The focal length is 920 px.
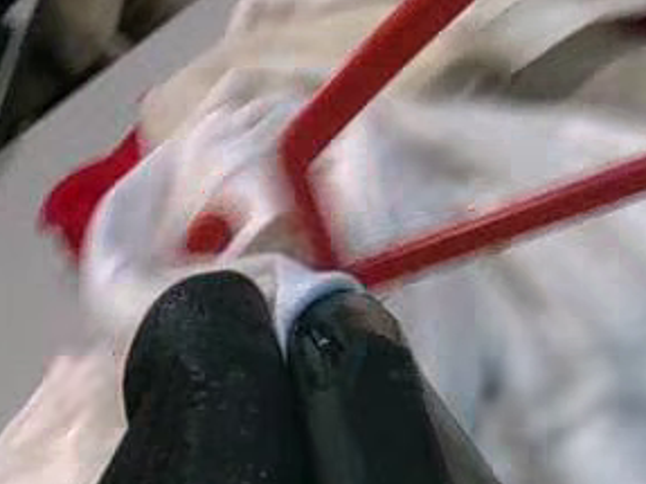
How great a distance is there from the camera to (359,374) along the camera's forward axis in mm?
74

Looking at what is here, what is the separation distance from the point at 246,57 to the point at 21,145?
471mm

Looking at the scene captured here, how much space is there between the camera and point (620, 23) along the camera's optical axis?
335 millimetres

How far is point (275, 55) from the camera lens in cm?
40.8

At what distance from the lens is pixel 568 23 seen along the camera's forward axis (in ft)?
1.04

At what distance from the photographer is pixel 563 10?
1.042ft

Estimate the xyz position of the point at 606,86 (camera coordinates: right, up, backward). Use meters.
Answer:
(0.095, 0.053, -0.332)

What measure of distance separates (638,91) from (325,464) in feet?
0.96

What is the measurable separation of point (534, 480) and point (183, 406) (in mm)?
154

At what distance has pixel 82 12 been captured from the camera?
112.3cm

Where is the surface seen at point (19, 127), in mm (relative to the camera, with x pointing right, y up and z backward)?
(-317, 119, -932)

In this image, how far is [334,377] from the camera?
0.245 feet

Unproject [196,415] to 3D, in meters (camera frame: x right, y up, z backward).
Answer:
(-0.010, -0.013, -0.069)

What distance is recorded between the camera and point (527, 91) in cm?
32.7

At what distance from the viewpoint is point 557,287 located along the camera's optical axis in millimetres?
221

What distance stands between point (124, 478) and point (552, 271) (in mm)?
171
